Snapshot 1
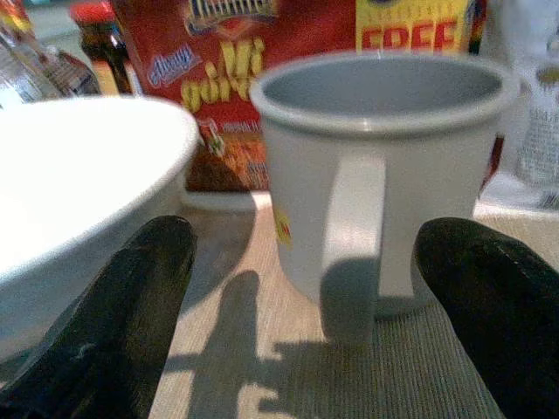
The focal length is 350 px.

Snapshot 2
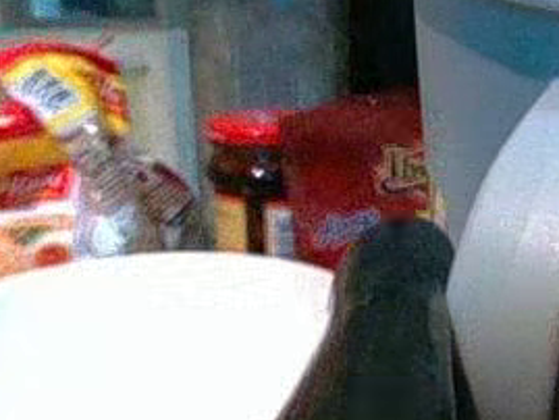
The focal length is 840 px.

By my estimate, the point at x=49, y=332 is 12.6 inches from the camera.
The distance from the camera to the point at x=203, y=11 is 18.1 inches.
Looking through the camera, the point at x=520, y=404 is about 2.9 inches away.
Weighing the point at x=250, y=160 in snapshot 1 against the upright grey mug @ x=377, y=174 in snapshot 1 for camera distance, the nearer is the upright grey mug @ x=377, y=174 in snapshot 1.
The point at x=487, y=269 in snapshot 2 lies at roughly 2.9 inches from the camera.
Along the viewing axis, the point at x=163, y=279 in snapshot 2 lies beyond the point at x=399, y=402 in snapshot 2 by 10.6 inches.
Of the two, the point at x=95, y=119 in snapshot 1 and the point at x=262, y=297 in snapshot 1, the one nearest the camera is the point at x=262, y=297 in snapshot 1.
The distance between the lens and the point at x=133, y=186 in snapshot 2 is 16.6 inches.
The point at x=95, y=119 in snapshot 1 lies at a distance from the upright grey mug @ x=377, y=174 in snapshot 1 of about 5.9 inches.
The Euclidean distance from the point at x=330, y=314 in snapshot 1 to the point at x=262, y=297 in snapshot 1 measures 2.5 inches.
